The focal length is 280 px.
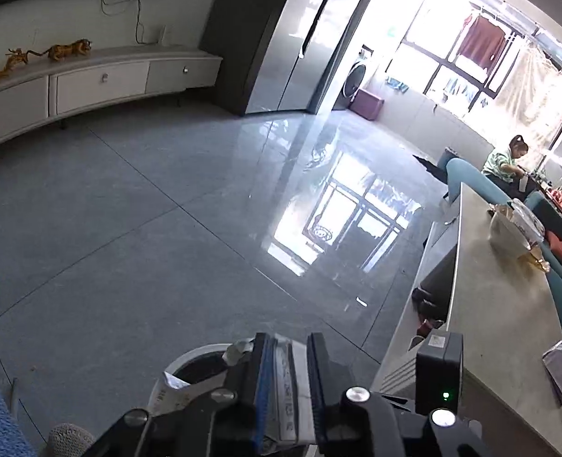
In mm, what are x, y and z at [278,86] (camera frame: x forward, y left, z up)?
(1874, 25, 1036)

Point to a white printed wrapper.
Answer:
[286, 390]

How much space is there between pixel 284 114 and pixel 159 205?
1.560 m

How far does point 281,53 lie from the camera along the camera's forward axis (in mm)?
1633

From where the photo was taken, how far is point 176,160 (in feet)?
3.856

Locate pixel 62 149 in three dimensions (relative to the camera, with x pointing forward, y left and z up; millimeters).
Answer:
(1001, 1012, 411)

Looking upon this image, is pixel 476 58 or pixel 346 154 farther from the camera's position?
pixel 476 58

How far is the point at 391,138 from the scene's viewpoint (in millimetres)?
2988

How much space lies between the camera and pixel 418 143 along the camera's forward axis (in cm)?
317.7

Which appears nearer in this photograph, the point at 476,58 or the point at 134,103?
the point at 134,103

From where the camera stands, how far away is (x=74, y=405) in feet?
1.277

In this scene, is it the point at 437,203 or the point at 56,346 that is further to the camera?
the point at 437,203

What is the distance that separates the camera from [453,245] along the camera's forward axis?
0.735 metres

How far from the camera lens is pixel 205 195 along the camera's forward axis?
1.050 metres

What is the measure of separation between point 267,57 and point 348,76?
143.3cm

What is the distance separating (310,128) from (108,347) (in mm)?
1968

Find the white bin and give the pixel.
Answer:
(201, 355)

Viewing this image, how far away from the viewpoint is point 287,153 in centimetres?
158.6

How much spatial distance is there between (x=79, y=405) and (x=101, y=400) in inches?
2.30
